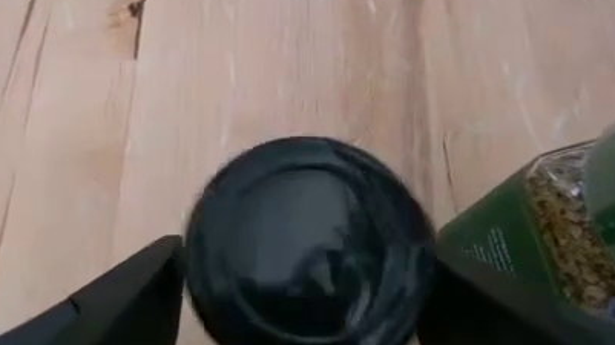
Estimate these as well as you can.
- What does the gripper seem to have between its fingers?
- A round, glossy black-topped object
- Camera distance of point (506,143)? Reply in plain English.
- The camera sees point (506,143) at a depth of 0.216 m.
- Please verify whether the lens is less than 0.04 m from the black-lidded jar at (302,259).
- no
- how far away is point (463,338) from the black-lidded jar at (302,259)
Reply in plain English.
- A straight line from the black-lidded jar at (302,259) to point (463,338) would be 0.031 m long.
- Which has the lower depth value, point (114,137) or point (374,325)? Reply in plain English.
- From the camera's viewpoint, the closer of point (114,137) and point (374,325) is point (374,325).
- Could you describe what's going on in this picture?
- The camera looks down at a pale wooden surface with visible grain and a dark knot. A round, shiny black top sits between two dark gripper fingers. To the right is a green-labelled container with brownish dried bits showing through a clear part.
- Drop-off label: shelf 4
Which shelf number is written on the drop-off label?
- Shelf 4
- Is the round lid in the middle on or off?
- The round lid appears to be on, closed over whatever is beneath it.
